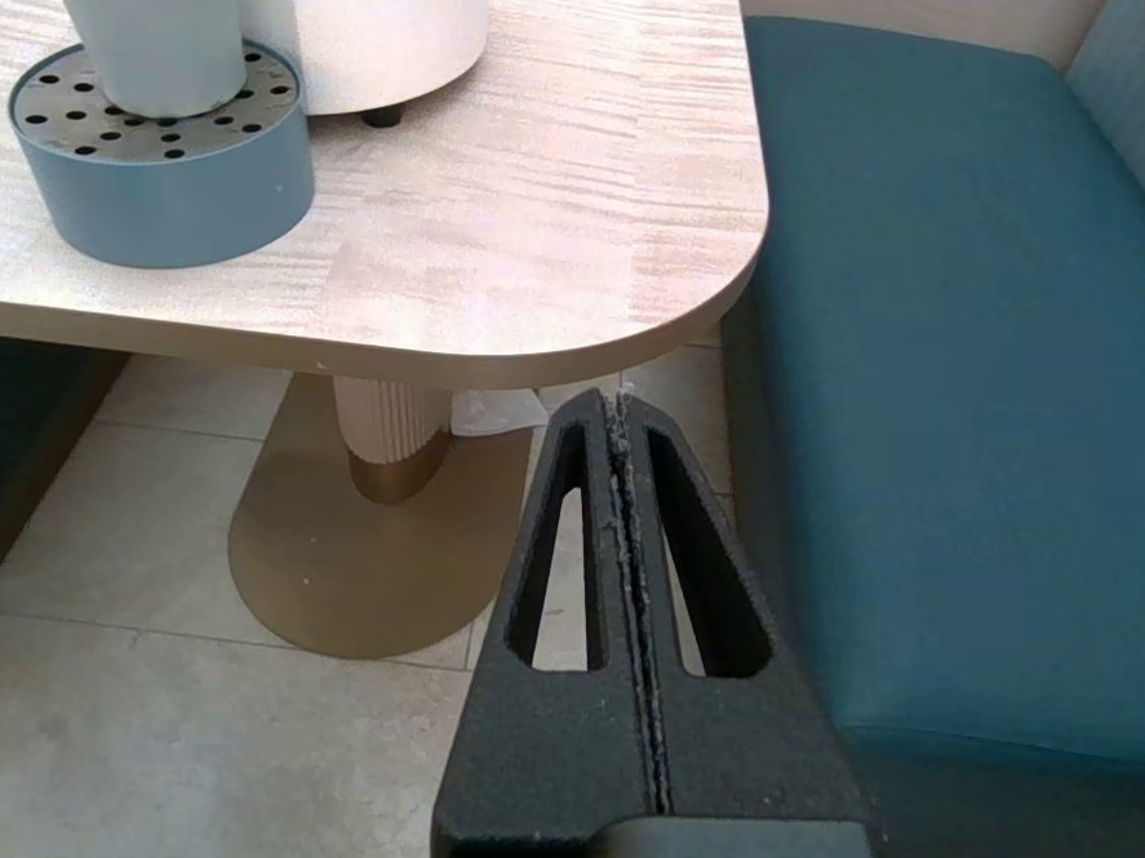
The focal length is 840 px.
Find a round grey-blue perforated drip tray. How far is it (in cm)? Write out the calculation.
Location: (171, 191)
Endpoints: (27, 157), (308, 153)
Size in the image = sqrt((308 - 27)^2 + (157 - 153)^2) = 281 px
Actual size ≈ 11.2 cm
Depth = focal length * actual size / size in the image = 840 * 11.2 / 281 = 33.5 cm
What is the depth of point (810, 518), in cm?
71.7
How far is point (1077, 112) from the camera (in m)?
1.174
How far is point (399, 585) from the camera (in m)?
1.117
